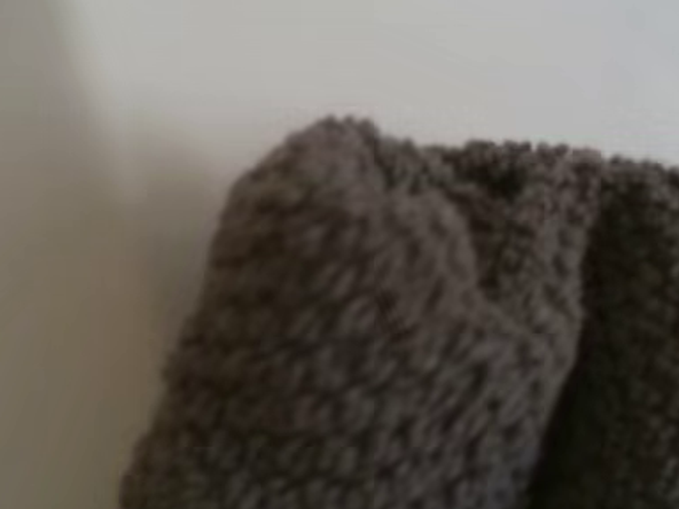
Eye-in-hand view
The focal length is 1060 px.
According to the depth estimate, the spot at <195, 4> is 0.17 m from the camera.
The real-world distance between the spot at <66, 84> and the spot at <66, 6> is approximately 0.01 m.
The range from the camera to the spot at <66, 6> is 0.16 m.
